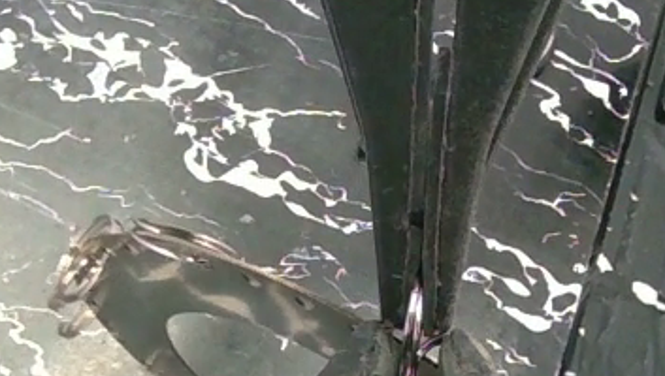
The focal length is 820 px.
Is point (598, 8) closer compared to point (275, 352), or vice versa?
point (275, 352)

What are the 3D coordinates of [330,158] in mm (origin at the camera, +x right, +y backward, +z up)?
(0, -432, 15)

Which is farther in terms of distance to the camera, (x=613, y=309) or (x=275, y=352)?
(x=613, y=309)

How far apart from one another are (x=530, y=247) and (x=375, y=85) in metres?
0.334

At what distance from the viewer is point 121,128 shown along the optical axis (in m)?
0.411

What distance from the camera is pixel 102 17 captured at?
44.3cm

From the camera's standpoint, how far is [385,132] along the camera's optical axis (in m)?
0.123

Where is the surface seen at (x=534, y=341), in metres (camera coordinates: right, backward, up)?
(0.104, -0.405, -0.079)

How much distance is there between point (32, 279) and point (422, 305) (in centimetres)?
26.6

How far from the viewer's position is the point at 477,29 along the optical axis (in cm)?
11.3

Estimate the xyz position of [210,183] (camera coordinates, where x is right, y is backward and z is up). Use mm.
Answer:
(-58, -407, 2)

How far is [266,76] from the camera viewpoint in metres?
0.449

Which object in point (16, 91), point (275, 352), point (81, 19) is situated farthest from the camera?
point (81, 19)

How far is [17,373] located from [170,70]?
6.75 inches

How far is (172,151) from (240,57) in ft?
0.236

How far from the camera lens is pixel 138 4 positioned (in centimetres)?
45.3

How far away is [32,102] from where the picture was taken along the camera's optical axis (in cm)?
40.7

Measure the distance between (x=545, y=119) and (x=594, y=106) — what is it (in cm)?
4.1

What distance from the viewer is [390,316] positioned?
0.463ft

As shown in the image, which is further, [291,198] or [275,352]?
[291,198]

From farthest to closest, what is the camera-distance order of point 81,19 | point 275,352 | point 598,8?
1. point 598,8
2. point 81,19
3. point 275,352

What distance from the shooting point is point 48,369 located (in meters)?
0.344

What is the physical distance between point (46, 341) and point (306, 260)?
4.73 inches
